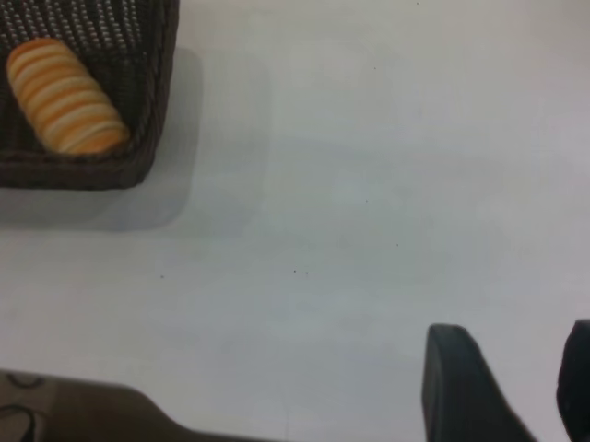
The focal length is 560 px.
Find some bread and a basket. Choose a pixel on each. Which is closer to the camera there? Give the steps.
Bread: pixel (75, 119), depth: about 44.1 cm
Basket: pixel (123, 39), depth: about 51.6 cm
Compare the depths: 44.1 < 51.6
Closer: bread
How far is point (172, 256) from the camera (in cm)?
45.5
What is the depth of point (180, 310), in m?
0.44
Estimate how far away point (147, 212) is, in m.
0.47
